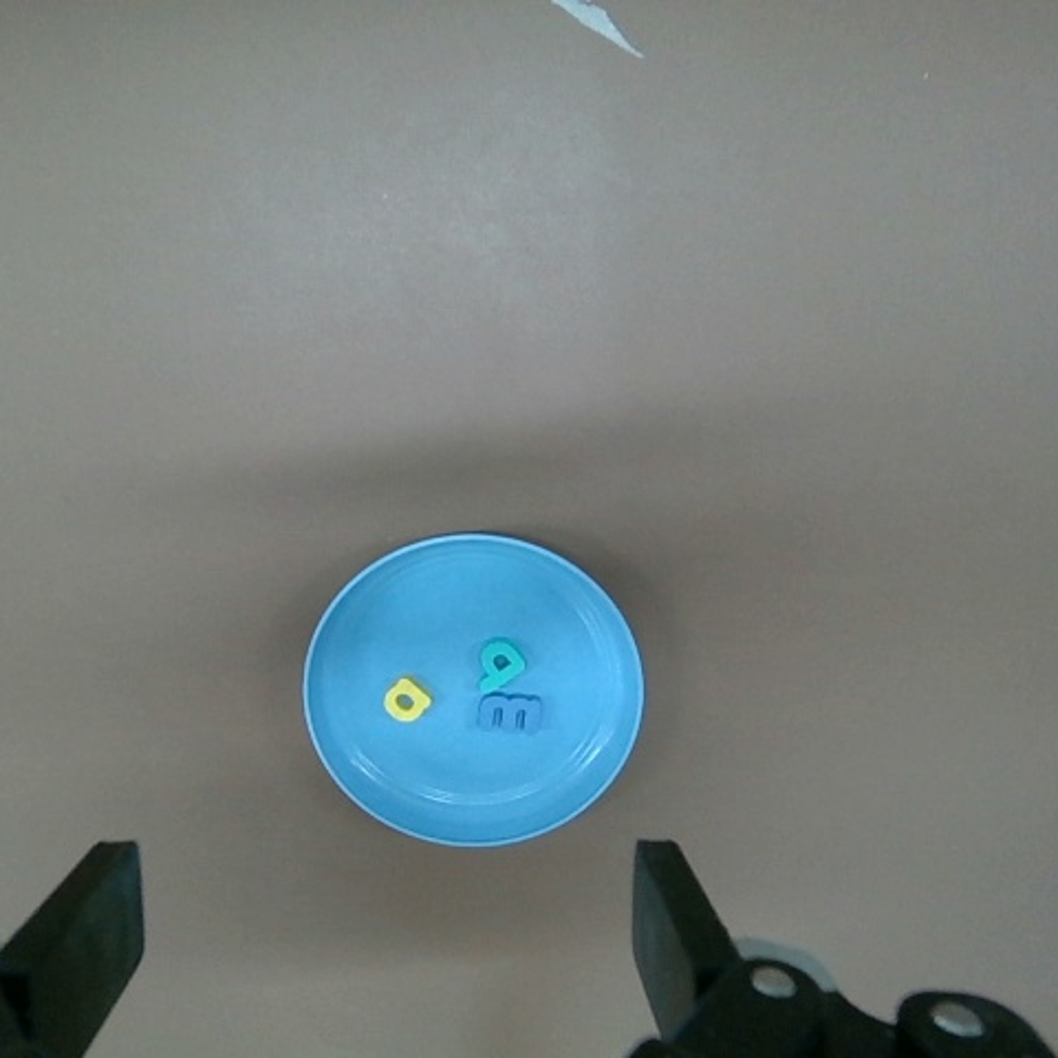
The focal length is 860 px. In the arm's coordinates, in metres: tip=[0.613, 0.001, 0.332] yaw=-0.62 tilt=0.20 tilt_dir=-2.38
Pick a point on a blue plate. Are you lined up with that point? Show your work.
Blue plate: at (448, 602)
Going straight down, the gripper lands at: (445, 483)
Error right in the picture ≈ 0.001 m
Error up in the picture ≈ -0.069 m
Picture right, in the arm's axes = (cos(yaw), sin(yaw)) = (cos(-0.62), sin(-0.62)) = (0.814, -0.581)
Picture up, in the arm's axes = (-sin(yaw), cos(yaw)) = (0.581, 0.814)
Move = error right × picture right + error up × picture up = 0.001 × (0.814, -0.581) + (-0.069) × (0.581, 0.814) = (-0.039, -0.057) m
Goal = tip + move = (0.613, 0.001) + (-0.039, -0.057) = (0.574, -0.056) m
Length of the move = √((-0.039)² + (-0.057)²) = 0.069 m
Lined up (within 0.02 m)? 0.069 ≥ 0.02, so no
